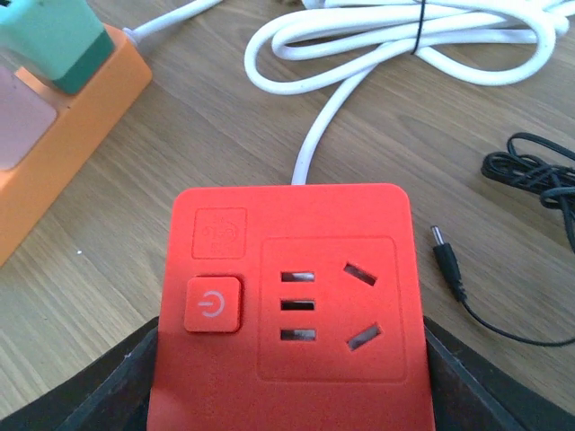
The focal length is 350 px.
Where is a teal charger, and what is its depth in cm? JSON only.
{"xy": [63, 44], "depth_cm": 17.0}
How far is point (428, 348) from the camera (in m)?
0.078
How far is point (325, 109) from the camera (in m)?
0.195
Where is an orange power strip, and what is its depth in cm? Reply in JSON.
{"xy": [292, 318], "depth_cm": 7.7}
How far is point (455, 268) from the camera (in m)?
0.157
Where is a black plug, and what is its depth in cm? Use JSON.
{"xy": [444, 253], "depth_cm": 16.0}
